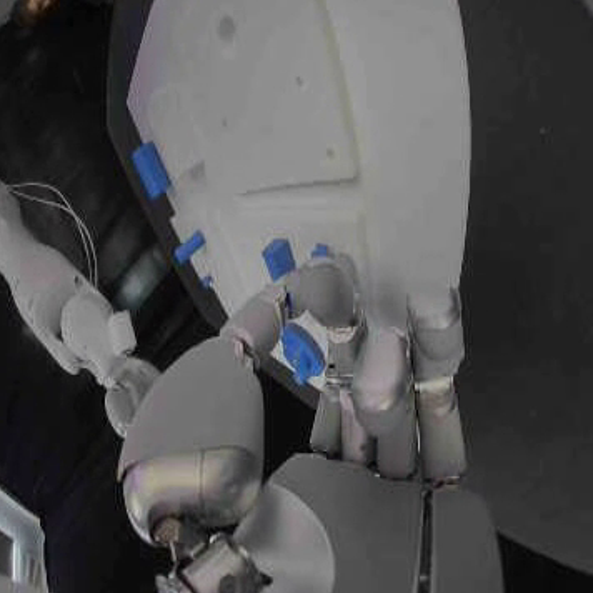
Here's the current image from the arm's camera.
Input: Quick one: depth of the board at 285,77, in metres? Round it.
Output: 0.09 m
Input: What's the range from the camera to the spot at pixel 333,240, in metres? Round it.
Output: 0.13 m
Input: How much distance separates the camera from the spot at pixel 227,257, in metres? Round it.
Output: 0.26 m
